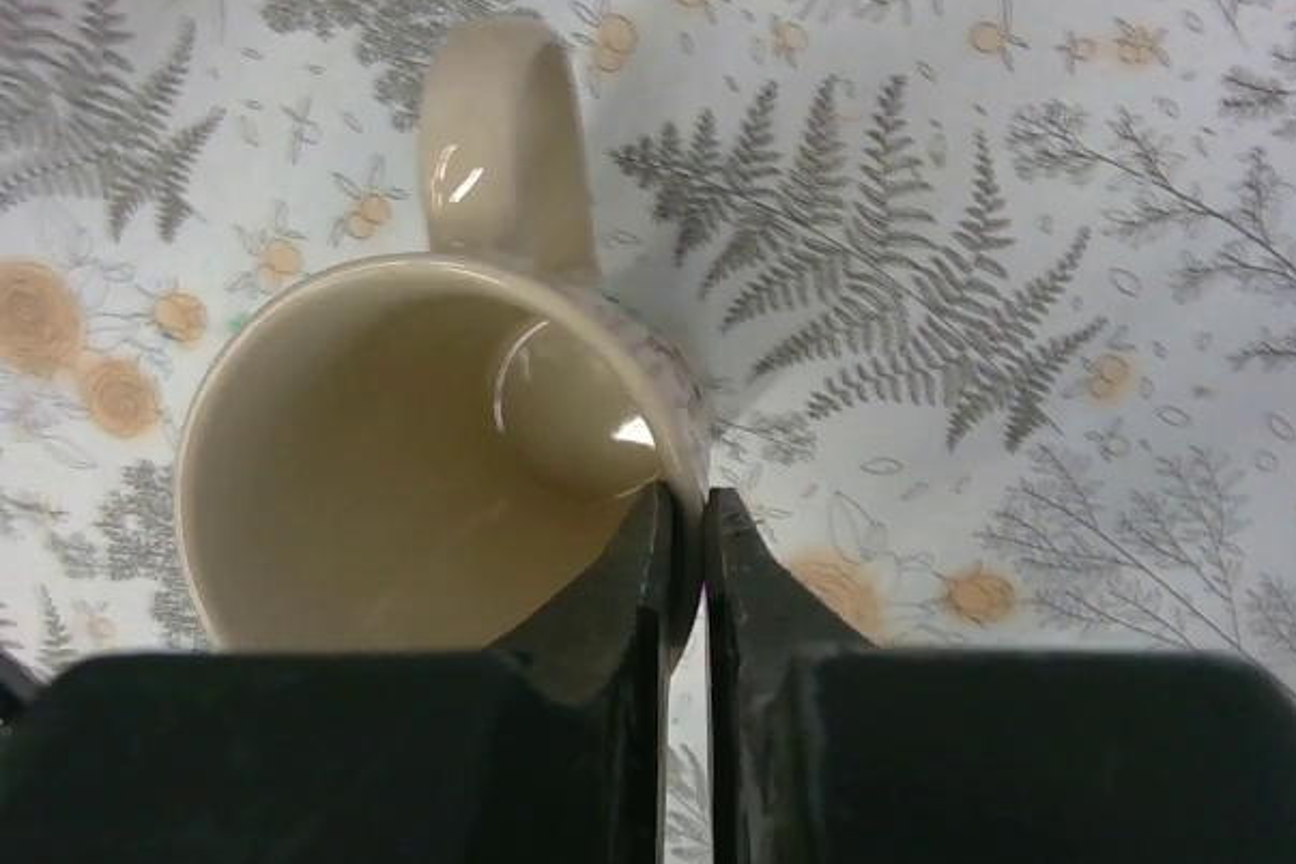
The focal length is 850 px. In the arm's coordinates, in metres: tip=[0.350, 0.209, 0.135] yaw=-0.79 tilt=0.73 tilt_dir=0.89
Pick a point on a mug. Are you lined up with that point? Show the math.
Mug: at (426, 435)
Spot straight below the gripper: (686, 509)
Offset right in the picture ≈ -0.064 m
Offset up in the picture ≈ 0.005 m
Picture right, in the arm's axes = (cos(yaw), sin(yaw)) = (cos(-0.79), sin(-0.79)) = (0.704, -0.710)
Picture up, in the arm's axes = (-sin(yaw), cos(yaw)) = (0.710, 0.704)
Move = offset right · picture right + offset up · picture up = -0.064 · (0.704, -0.710) + 0.005 · (0.710, 0.704) = (-0.042, 0.049) m
Target = tip + move = (0.350, 0.209) + (-0.042, 0.049) = (0.308, 0.258) m
Length of the move = √((-0.042)² + 0.049²) = 0.065 m
Lined up (within 0.02 m)? 0.065 ≥ 0.02, so no
